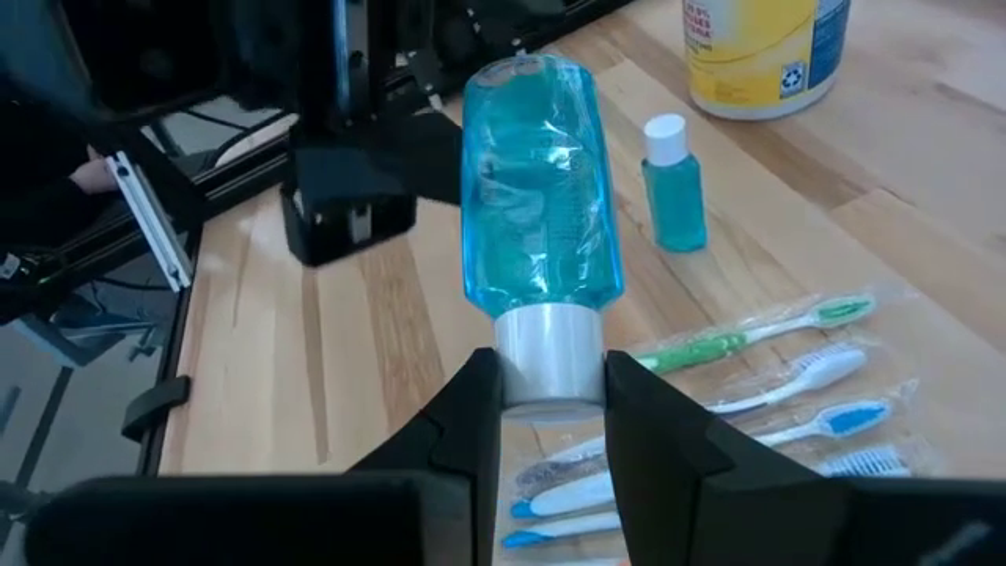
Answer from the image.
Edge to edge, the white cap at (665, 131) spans 21 millimetres.
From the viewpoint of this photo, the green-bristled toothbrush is 268 millimetres away.
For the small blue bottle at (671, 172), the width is 30 millimetres.
